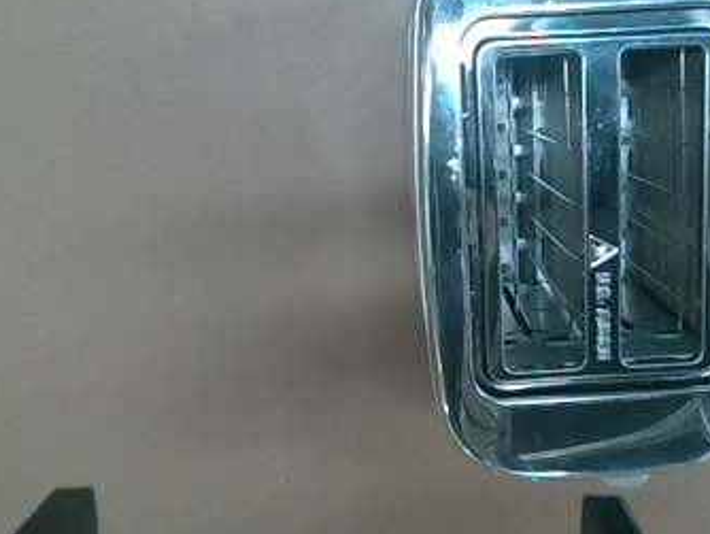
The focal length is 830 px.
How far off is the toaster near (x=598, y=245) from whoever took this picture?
About 0.353 metres.
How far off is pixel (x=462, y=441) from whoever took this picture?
About 0.375 metres.
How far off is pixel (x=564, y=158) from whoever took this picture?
About 0.368 metres.
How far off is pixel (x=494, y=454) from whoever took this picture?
About 0.374 metres.
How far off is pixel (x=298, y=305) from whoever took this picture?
About 0.551 metres.
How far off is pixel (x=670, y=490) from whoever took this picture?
About 0.572 metres.
